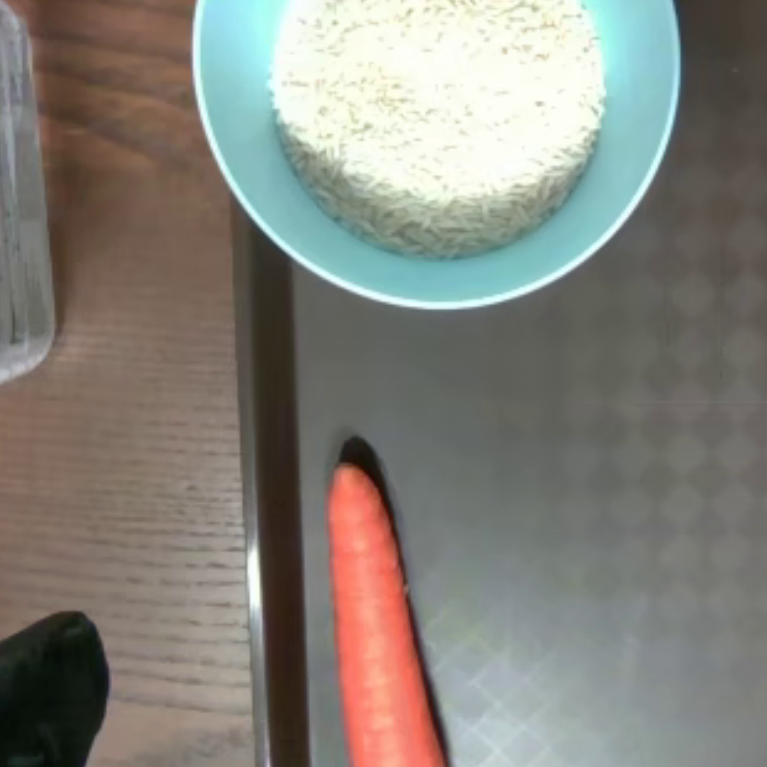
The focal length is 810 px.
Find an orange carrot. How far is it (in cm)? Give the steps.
Location: (392, 733)
Edge pixels: (341, 652), (413, 636)
Apparent size = √((413 - 341)² + (652 - 636)²) = 74 px
Physical size ≈ 2.3 cm
Depth = focal length × physical size / apparent size = 810 × 2.3 / 74 = 25.2 cm
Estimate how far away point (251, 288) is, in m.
0.244
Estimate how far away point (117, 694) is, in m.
0.268
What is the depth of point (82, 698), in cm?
9.1
